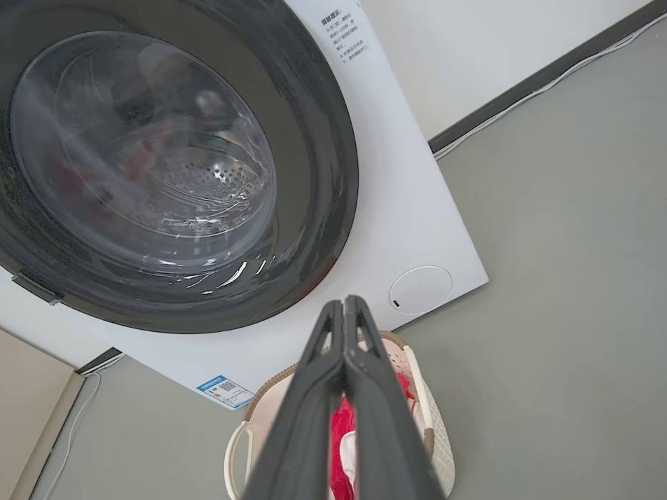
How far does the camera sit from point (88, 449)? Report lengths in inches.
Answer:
41.1 inches
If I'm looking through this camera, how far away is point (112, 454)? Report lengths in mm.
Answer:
956 millimetres
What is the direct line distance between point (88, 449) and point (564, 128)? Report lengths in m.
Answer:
1.549 metres
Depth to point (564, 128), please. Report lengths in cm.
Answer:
70.7 centimetres
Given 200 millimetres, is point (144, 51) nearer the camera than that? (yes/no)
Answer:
No
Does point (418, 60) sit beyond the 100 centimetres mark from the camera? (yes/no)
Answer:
No
